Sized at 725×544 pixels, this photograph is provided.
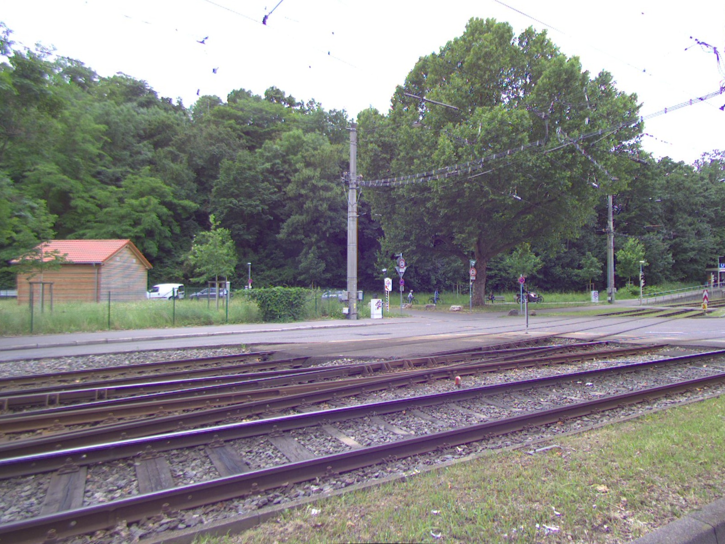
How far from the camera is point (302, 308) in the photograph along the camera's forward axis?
2484cm

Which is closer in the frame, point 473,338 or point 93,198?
point 473,338

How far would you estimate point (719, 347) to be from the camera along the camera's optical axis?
11197 millimetres

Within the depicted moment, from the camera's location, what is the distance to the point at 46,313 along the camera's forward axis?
19.3 meters

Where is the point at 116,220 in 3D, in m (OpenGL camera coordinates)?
(-25.98, 5.22, -48.80)

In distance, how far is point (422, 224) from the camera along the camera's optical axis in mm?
36573

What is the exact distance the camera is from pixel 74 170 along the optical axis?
170 feet

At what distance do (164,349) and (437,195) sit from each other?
24419 mm

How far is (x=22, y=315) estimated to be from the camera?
19.3 m

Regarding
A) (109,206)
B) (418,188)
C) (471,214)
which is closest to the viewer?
(471,214)

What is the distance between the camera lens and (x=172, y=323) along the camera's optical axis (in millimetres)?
20561

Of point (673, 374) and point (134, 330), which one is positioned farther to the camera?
point (134, 330)

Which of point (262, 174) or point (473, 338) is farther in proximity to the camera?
point (262, 174)

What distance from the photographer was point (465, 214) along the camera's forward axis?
33594 millimetres

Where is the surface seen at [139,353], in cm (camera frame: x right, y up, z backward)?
(-522, -185, -1079)

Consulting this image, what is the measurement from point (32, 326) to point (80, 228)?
36.2 meters

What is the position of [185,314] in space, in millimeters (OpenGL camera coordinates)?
(-8448, -1962, -21813)

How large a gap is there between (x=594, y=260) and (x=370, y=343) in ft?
159

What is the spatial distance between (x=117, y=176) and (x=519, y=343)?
2202 inches

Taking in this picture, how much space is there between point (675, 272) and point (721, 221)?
1337 cm

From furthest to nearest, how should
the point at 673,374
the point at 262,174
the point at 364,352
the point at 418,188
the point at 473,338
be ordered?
1. the point at 262,174
2. the point at 418,188
3. the point at 473,338
4. the point at 364,352
5. the point at 673,374

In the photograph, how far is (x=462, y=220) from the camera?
31568mm

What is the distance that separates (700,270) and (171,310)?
2961 inches
